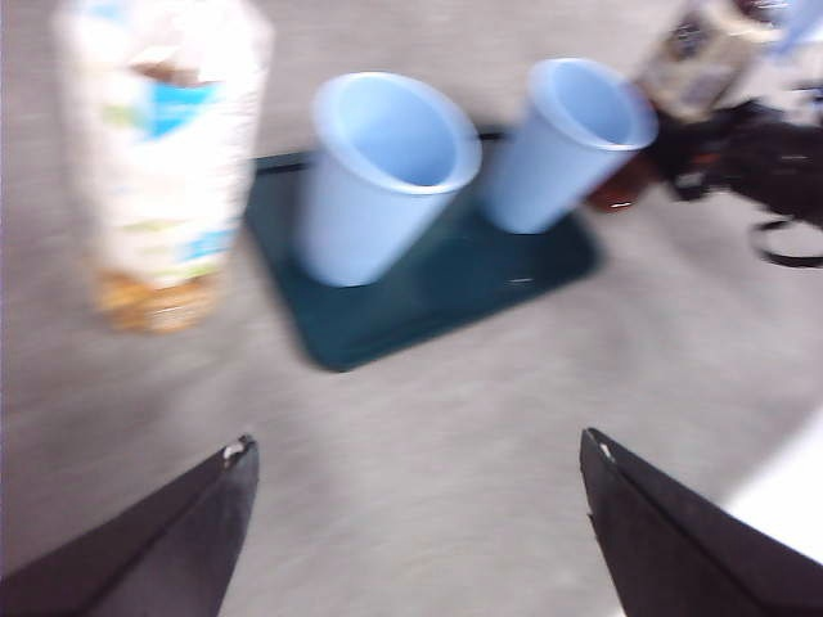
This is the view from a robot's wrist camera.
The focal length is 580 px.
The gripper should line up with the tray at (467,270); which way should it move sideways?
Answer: right
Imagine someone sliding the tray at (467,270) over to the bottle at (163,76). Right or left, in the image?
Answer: left
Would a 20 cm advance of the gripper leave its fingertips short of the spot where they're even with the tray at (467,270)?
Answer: yes
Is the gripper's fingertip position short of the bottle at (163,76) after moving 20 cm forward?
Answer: no
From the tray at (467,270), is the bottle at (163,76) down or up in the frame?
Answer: up
